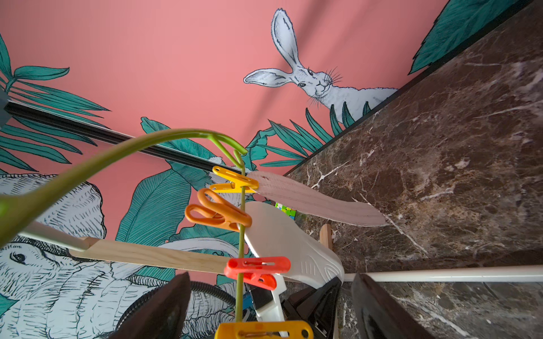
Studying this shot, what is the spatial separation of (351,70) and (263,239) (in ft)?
1.213

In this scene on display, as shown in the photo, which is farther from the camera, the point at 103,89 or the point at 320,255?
the point at 103,89

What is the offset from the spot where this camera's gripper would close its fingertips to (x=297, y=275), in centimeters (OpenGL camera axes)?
(3.8, -7.6, -15.9)

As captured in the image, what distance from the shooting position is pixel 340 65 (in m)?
0.389

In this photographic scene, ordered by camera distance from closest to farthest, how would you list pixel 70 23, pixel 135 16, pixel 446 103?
1. pixel 446 103
2. pixel 135 16
3. pixel 70 23

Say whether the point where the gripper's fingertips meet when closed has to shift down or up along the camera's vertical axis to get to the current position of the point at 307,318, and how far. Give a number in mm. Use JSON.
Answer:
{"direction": "down", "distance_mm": 128}

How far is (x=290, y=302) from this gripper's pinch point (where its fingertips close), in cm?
22.5

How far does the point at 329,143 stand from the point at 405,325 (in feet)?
1.752

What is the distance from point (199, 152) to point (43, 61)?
45.0 cm

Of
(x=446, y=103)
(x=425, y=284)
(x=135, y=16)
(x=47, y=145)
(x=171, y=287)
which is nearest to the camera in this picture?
(x=171, y=287)

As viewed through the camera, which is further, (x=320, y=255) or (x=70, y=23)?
(x=70, y=23)

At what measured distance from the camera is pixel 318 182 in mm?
559

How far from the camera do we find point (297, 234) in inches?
10.33

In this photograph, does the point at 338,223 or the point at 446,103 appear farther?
the point at 338,223

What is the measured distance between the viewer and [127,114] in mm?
624

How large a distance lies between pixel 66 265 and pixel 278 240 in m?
0.715

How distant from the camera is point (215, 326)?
2.189ft

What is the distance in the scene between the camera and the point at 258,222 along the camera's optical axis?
0.228 m

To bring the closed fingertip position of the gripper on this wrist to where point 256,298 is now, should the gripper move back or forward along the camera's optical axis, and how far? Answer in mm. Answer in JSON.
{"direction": "forward", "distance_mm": 143}

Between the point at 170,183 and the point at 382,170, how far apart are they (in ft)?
2.373

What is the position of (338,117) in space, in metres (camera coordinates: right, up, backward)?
(0.188, 0.142, -0.512)

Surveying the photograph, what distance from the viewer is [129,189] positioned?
27.19 inches

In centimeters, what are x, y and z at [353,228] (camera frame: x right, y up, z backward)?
(18.1, -10.8, -40.5)

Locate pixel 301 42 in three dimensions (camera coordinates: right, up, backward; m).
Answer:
(0.063, 0.235, -0.363)

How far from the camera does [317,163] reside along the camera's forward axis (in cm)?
58.8

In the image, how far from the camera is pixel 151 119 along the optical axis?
628mm

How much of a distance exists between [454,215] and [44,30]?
0.830m
